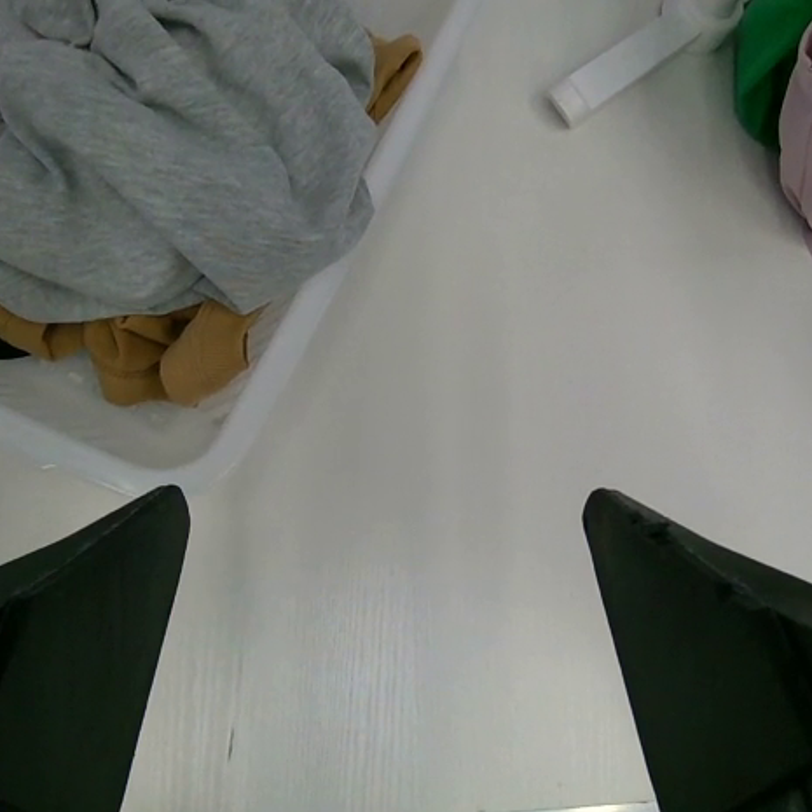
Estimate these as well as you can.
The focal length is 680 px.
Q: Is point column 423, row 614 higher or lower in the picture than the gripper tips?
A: Lower
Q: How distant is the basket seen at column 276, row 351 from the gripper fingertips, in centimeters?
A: Roughly 15.5 centimeters
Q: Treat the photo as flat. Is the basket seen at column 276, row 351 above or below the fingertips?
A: Above
